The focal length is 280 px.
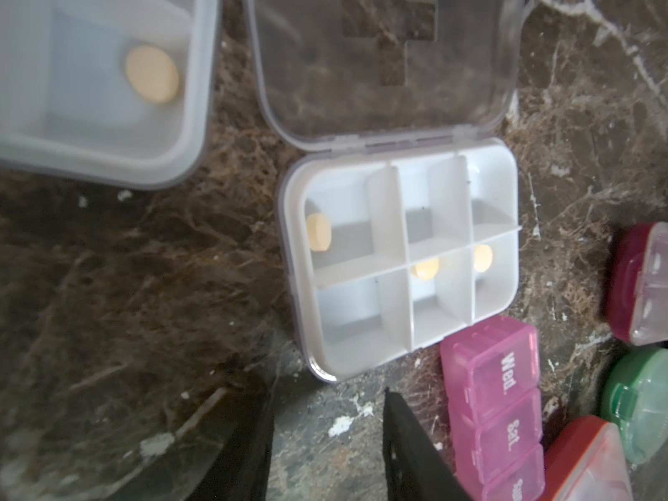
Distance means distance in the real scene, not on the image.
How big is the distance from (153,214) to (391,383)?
0.11 m

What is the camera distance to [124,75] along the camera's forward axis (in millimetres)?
67

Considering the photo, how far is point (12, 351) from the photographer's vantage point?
6.8 cm

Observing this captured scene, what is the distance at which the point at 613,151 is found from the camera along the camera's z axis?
16.7cm

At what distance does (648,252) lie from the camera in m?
0.16

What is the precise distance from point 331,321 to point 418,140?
2.87 inches

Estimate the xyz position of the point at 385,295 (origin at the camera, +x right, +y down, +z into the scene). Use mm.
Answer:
(18, 15, 101)

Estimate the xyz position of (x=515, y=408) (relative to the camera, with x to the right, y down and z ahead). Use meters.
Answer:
(0.077, 0.063, 0.121)

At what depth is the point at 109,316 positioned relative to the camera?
0.07 metres

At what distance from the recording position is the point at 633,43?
0.16 meters

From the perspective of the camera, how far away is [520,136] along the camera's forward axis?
0.13 metres

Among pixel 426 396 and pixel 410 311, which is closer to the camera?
pixel 410 311

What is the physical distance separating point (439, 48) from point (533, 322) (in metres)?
0.14

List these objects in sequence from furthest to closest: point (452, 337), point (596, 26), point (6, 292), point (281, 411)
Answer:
point (596, 26) → point (452, 337) → point (281, 411) → point (6, 292)

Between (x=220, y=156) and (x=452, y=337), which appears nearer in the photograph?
(x=220, y=156)

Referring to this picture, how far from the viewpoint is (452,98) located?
0.374 ft

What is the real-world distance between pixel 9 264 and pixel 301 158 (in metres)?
0.08
